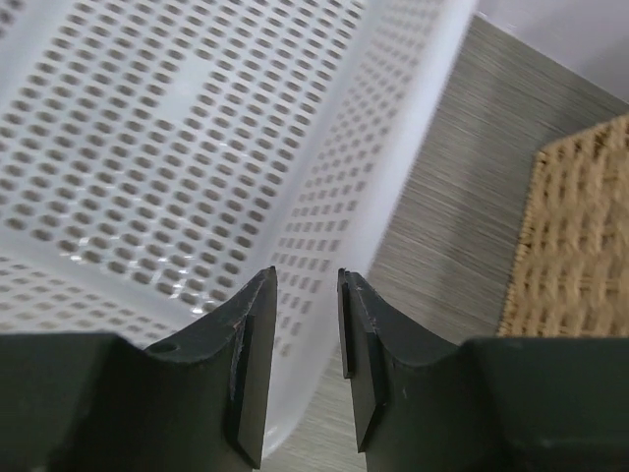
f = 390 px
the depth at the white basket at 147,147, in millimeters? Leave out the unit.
244
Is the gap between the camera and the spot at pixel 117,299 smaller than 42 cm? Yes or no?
yes
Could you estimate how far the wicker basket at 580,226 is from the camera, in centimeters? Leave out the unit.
24.7
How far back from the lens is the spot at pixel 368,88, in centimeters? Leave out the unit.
22.5
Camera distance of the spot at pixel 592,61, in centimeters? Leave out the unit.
31.2
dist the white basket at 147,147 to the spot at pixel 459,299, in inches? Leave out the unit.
9.4
